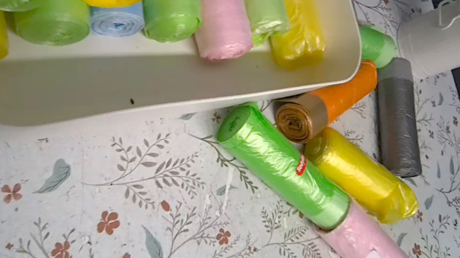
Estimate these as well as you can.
From the viewpoint of someone facing the lens, which side is the green roll at <250, 137> on when compared to the grey roll at <397, 121>, right or left? -> right
Want the storage box at <94, 78> closer to the image centre? Push it from which side, left or right? -> left
To widen the gap between the green roll at <250, 137> and the grey roll at <397, 121> by moving only the green roll at <250, 137>, should it be shoved right or left in the image? -> left
